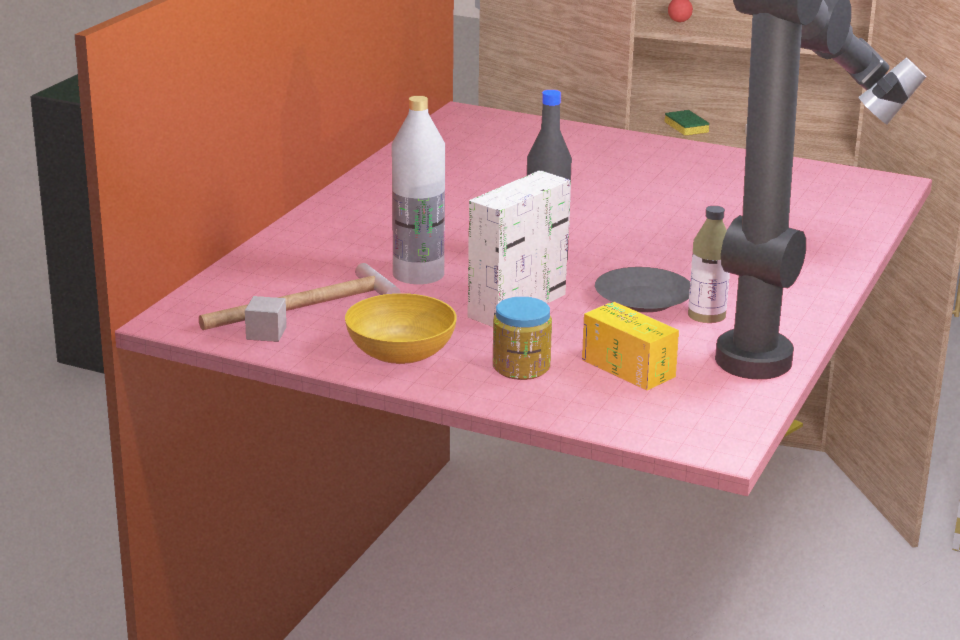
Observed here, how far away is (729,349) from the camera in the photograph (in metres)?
2.669

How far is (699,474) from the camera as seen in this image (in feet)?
7.963

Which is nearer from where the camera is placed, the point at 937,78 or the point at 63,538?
the point at 937,78

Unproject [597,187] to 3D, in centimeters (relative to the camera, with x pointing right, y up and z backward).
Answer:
(22.4, 25.3, -335.6)

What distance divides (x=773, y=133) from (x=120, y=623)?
182.0 centimetres

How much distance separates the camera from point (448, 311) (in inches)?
107.50

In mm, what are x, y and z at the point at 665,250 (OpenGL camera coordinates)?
(326, 122, -3091)

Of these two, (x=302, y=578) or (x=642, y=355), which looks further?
(x=302, y=578)

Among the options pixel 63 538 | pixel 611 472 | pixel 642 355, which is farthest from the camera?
pixel 611 472

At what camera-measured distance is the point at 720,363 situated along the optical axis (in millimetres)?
2681

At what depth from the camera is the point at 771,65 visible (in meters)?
2.445

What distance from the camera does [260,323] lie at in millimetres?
2735

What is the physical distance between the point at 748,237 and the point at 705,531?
1.476m

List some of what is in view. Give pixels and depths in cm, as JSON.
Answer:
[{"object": "box", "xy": [630, 345], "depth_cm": 261.6}]

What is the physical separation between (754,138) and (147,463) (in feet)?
3.782

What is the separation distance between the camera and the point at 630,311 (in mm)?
2679

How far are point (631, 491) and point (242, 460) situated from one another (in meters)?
1.162

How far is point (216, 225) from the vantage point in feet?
9.828
